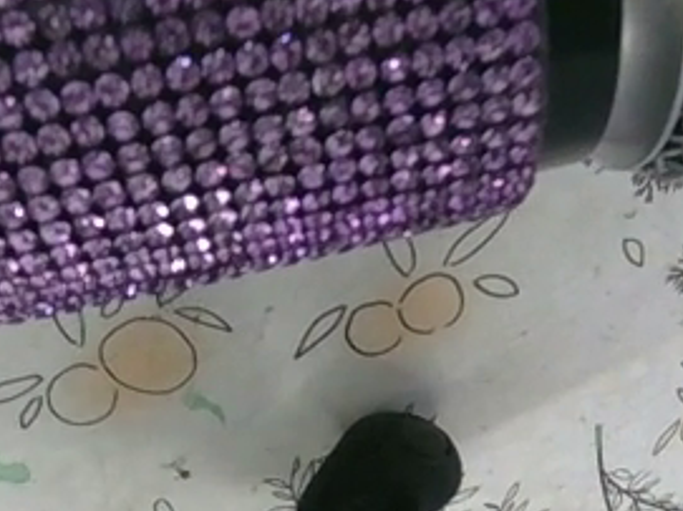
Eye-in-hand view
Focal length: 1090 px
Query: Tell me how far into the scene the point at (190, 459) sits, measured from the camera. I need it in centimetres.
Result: 14.6 cm
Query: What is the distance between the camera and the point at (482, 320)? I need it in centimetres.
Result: 14.7 cm
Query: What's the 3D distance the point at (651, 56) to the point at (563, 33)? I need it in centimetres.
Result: 0.7 cm
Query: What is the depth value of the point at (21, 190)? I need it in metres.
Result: 0.072 m
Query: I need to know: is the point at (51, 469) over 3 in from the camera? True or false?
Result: true
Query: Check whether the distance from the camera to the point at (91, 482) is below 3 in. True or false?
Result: false
